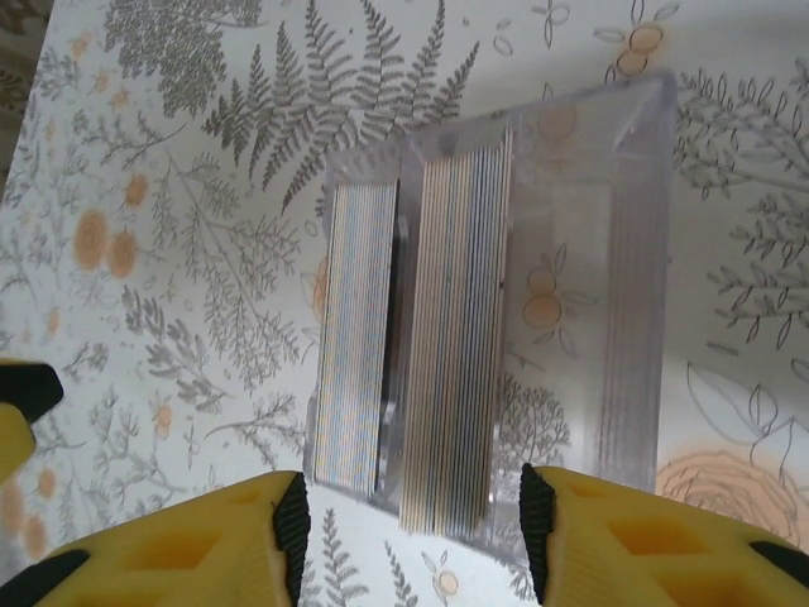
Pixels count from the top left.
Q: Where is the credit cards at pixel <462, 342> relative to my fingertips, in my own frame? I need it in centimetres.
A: right 1.1, up 1.9, forward 2.4
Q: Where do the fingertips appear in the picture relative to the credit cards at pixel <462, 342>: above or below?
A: below
